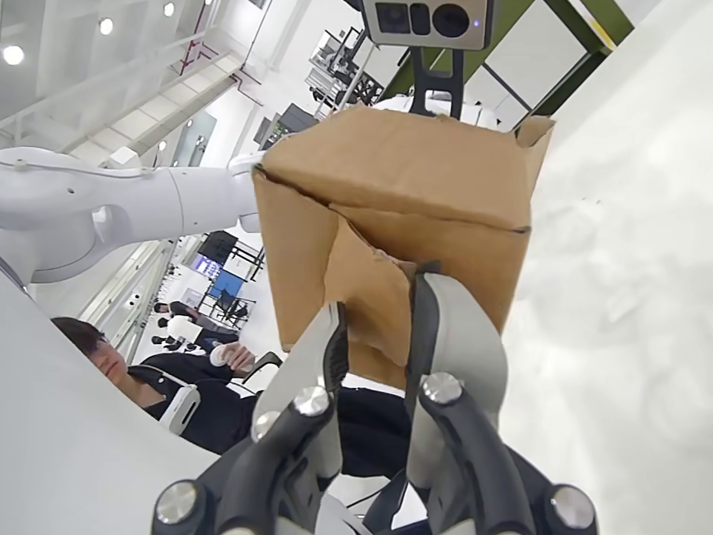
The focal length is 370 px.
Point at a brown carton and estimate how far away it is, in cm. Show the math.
Pixel: (365, 196)
Edge pixels: (264, 241), (524, 255)
Span in the image = sqrt((524 - 264)**2 + (255 - 241)**2) = 260 px
Actual span ~ 9.0 cm
Depth = focal length * actual span / span in the image = 370 * 9.0 / 260 = 12.8 cm
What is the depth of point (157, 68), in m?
5.12
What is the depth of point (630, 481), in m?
0.26
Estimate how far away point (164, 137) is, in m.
5.00
